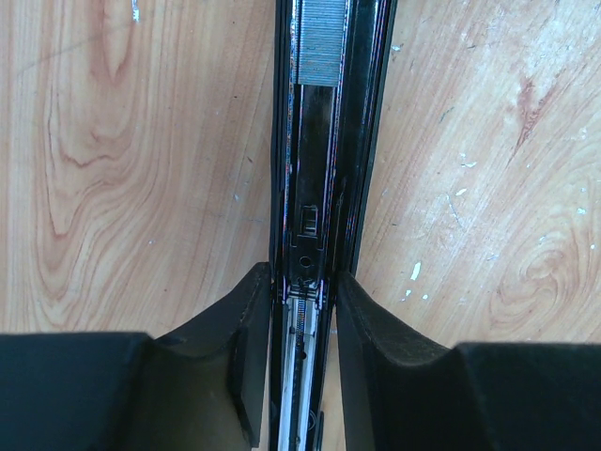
the spot at pixel (419,163) vs the spot at pixel (172,319), which is further away
Answer: The spot at pixel (172,319).
the spot at pixel (239,251) vs the spot at pixel (244,349), which is further away
Answer: The spot at pixel (239,251).
the spot at pixel (192,211) vs the spot at pixel (425,110), which is further away
Answer: The spot at pixel (192,211).
Work out how far the spot at pixel (58,126) is from the camera's viewpoint. A rough figure will do.
Answer: 0.16 m.
distance from the spot at pixel (58,126) to the spot at pixel (172,319)? A rough figure will do.
Answer: 0.10 m.
